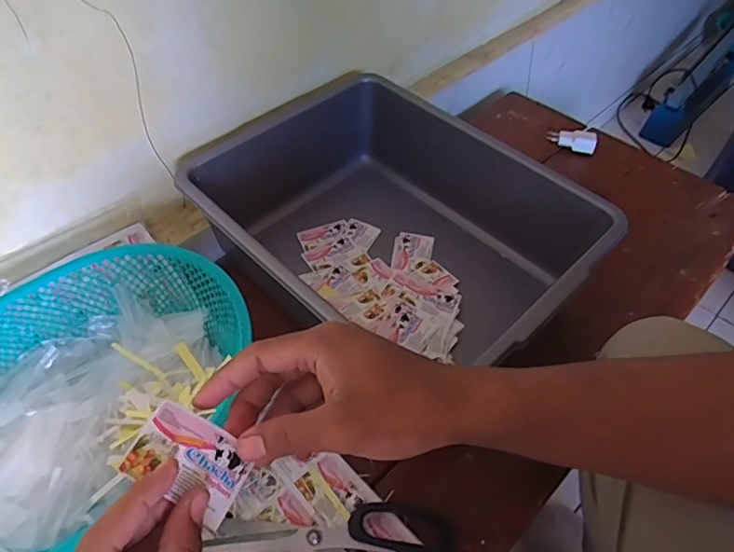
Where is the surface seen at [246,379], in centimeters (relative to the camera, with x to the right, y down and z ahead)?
(-7.2, 6.2, 31.1)

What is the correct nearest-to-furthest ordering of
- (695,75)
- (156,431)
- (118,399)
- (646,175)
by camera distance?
(156,431)
(118,399)
(646,175)
(695,75)

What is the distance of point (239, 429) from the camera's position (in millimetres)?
314

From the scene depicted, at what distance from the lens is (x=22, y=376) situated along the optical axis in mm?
472

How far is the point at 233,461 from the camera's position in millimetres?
301

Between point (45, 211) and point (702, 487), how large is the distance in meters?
0.59

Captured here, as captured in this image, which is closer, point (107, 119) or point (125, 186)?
point (107, 119)

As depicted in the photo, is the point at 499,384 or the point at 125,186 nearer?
the point at 499,384

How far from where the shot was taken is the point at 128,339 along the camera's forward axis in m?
0.51

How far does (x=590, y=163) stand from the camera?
0.77 meters

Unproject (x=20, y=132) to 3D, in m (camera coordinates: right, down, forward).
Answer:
(-0.306, -0.126, 0.461)

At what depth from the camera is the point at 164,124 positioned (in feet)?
1.83

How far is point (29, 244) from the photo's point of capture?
20.59 inches

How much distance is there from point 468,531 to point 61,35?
1.815 ft

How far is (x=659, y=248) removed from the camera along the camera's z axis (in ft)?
2.15

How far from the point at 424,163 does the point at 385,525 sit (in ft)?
1.43

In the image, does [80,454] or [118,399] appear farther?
[118,399]

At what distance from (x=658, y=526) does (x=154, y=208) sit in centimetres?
56.9

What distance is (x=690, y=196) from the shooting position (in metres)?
0.71

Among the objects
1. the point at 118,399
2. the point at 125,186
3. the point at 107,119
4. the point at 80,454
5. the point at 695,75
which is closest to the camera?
the point at 80,454

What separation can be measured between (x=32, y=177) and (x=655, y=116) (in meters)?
1.32

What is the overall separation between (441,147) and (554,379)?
0.42m

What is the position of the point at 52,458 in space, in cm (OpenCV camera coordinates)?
(-24.7, 14.3, 41.0)
